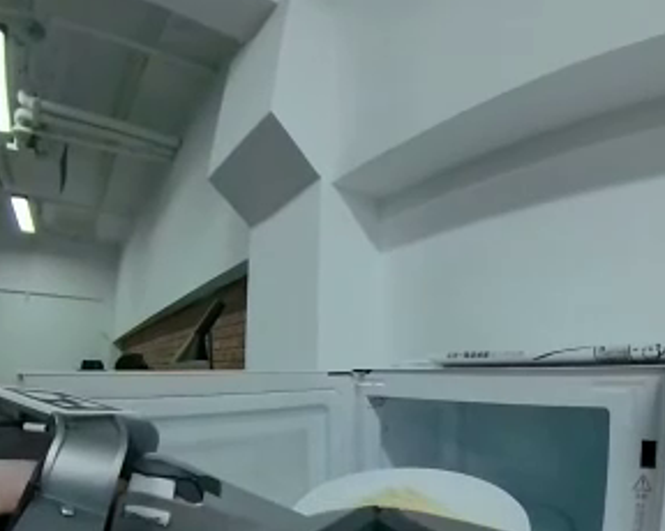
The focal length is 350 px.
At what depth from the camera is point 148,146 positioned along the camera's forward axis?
280.8 cm

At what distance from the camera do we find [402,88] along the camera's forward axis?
751 millimetres

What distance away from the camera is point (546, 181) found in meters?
0.61

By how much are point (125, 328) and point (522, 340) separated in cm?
432.6

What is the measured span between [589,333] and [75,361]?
20.460 ft

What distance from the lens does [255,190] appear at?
3.421ft

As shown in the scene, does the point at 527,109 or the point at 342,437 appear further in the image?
the point at 527,109

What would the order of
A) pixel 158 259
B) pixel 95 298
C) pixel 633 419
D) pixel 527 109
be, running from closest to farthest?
pixel 633 419
pixel 527 109
pixel 158 259
pixel 95 298

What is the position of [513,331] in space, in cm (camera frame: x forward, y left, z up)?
(59.6, -34.3, -11.6)

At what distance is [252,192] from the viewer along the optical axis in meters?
1.05

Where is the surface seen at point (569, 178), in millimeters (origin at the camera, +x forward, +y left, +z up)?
(573, -433, 181)

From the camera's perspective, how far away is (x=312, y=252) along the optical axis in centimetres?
84.1

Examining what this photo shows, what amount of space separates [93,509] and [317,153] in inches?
34.15

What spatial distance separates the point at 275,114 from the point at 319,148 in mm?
134

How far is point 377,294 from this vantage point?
2.919 feet

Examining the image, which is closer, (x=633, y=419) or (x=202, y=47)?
(x=633, y=419)

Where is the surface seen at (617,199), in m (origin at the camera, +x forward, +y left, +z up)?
(0.494, -0.483, 0.138)

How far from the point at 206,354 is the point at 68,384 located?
1053 millimetres

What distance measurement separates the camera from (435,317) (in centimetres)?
74.9

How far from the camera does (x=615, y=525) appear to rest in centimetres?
16.8

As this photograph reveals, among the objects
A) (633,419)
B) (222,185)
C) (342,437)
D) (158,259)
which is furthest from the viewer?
(158,259)

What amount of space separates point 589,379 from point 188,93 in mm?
3153
